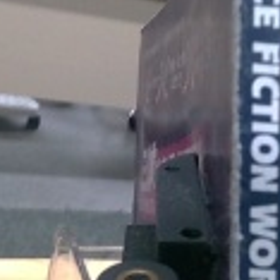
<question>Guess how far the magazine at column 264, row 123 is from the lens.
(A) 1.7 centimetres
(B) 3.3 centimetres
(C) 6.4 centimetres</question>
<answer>C</answer>
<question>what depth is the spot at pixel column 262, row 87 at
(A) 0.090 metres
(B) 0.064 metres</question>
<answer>B</answer>
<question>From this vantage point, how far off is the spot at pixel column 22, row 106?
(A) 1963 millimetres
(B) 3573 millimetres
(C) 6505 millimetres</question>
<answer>A</answer>
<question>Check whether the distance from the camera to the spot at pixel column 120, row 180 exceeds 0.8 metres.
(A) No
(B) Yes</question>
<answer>B</answer>
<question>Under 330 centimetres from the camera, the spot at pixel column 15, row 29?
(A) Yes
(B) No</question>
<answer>A</answer>
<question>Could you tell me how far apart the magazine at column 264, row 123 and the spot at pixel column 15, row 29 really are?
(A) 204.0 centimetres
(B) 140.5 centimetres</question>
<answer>B</answer>
